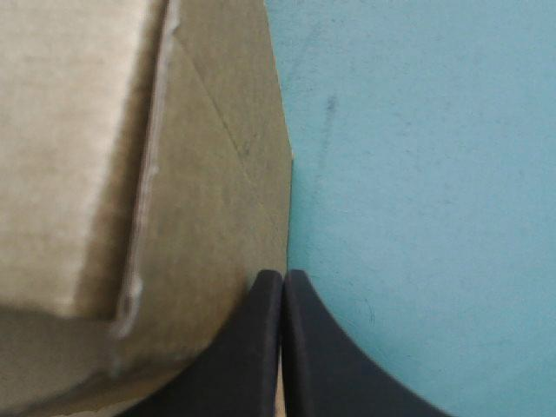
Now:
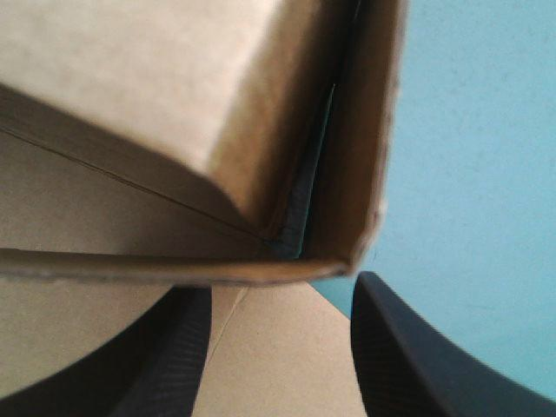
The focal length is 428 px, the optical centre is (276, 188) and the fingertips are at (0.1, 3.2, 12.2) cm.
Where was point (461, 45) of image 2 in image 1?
[397, 88]
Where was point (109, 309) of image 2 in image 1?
out of view
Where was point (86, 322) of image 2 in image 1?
out of view
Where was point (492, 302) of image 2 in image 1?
[507, 335]
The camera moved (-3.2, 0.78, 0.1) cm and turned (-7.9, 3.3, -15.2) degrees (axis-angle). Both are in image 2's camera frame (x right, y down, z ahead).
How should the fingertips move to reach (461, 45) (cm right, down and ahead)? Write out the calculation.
In image 1: (397, 88)
Lens distortion: small
With the camera's turn undone = (397, 88) rotated by (7.9, -3.3, 15.2) degrees = (405, 60)
Parallax in x = 405 - 461 = -56 px
Pixels from centre = 405 - 276 = 129 px
Depth = (focal length * move right - pixels from centre * move ahead) / parallax = (428 * (-3.2) - 129 * 0.1) / (-56) = (-1369.6 - 12.9) / (-56) = -1382.5 / (-56) = 24.7 cm
Right of the camera ≈ 10.5 cm
Down from the camera ≈ -8.1 cm
From the fingertips = (right, down, depth) - fingertips = (10.5, -8.1, 24.7) - (0.1, 3.2, 12.2) = (10.4, -11.3, 12.5) cm
Between the fingers? no
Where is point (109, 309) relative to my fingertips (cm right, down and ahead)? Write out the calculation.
In image 1: out of view, so can't triangulate
Depth by eye ≈ 22.5 cm
Right of the camera = (x - centre x) * depth / focal length = (109 - 276) * 22.5 / 428 = -8.8 cm
Down from the camera = (y - centre y) * depth / focal length = (309 - 188) * 22.5 / 428 = 6.4 cm
From the fingertips = (right, down, depth) - fingertips = (-8.8, 6.4, 22.5) - (0.1, 3.2, 12.2) = (-8.9, 3.2, 10.3) cm
Between the fingers? no
